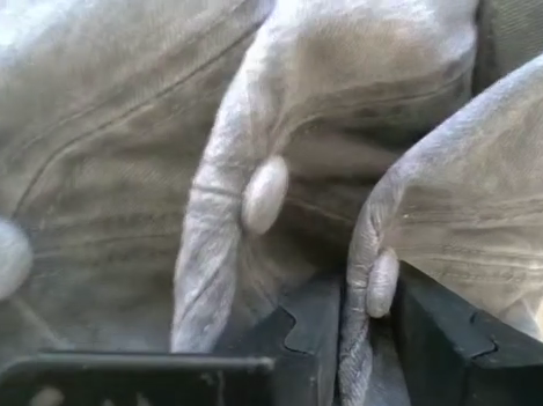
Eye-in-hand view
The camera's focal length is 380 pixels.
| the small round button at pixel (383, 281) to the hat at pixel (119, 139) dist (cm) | 7 |
